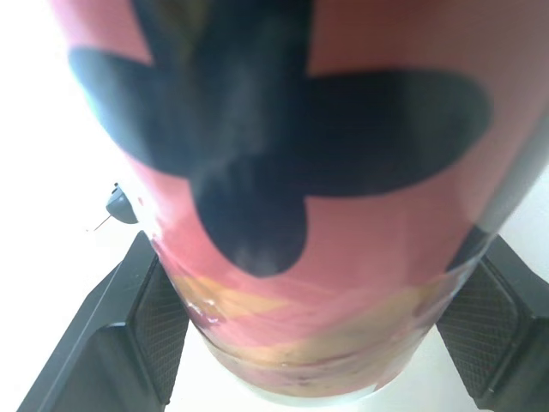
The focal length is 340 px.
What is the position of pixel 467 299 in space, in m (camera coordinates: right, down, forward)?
(0.038, 0.018, 0.065)

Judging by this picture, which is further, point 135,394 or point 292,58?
point 135,394

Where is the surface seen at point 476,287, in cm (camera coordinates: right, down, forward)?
(3.8, 1.5, 6.3)

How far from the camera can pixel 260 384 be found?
6.8 centimetres

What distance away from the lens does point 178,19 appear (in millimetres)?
33

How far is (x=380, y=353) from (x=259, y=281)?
0.027m

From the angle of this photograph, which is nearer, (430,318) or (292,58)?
(292,58)

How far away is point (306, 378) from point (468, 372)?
0.033 m

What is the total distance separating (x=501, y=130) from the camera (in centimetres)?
3.9

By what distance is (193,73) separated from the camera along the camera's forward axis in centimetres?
3.5

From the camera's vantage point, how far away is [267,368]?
62 millimetres

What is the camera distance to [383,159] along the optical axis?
1.51 inches

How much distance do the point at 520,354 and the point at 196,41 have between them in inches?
2.67

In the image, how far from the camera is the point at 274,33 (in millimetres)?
31

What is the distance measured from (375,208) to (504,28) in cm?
2.2

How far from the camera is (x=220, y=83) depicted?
35mm

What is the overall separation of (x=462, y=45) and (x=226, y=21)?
0.90 inches

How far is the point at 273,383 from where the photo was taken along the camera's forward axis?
0.065 metres

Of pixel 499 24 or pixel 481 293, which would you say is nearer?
pixel 499 24

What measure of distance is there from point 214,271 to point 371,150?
0.030 m

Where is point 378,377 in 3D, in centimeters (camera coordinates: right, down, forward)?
(2.1, 3.5, 6.8)
